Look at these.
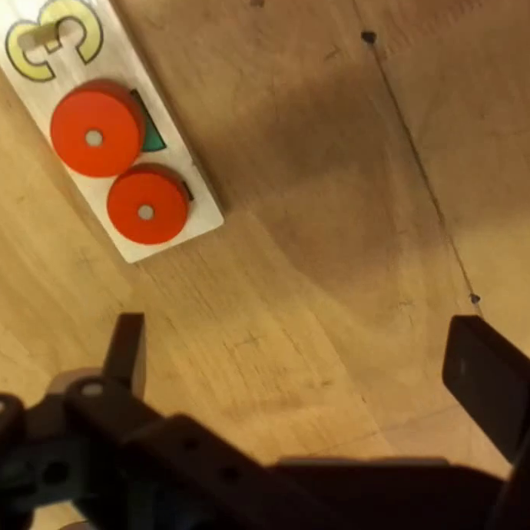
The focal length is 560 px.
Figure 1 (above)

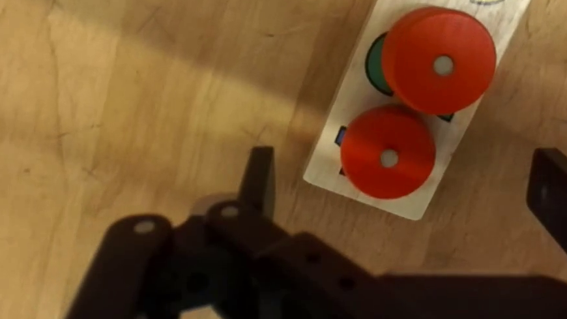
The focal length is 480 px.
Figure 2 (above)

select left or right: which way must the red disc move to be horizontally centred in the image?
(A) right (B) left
(B) left
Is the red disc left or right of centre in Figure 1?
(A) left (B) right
(A) left
